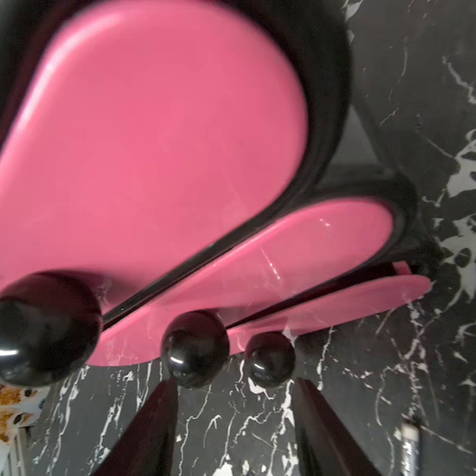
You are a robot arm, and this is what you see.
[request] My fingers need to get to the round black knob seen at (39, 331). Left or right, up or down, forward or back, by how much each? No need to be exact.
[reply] I'd say 50 millimeters left, 39 millimeters up and 12 millimeters back.
